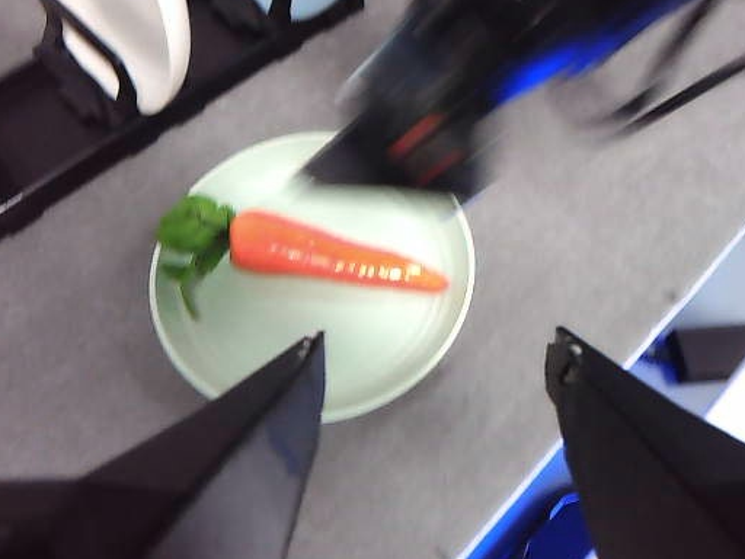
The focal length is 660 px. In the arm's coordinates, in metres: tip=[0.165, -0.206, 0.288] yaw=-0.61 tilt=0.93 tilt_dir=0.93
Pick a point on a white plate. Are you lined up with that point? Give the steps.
White plate: pixel (387, 337)
Where the gripper would land if lowered vertically: (420, 556)
Gap right in the picture ≈ -0.022 m
Gap up in the picture ≈ 0.122 m
Picture right, in the arm's axes = (cos(yaw), sin(yaw)) = (cos(-0.61), sin(-0.61)) = (0.820, -0.573)
Picture up, in the arm's axes = (-sin(yaw), cos(yaw)) = (0.573, 0.820)
Move = gap right × picture right + gap up × picture up = -0.022 × (0.820, -0.573) + 0.122 × (0.573, 0.820) = (0.052, 0.113) m
New position = tip + move = (0.165, -0.206) + (0.052, 0.113) = (0.217, -0.093) m
Distance to move = √(0.052² + 0.113²) = 0.124 m
Lined up (within 0.02 m)? 0.124 ≥ 0.02, so no
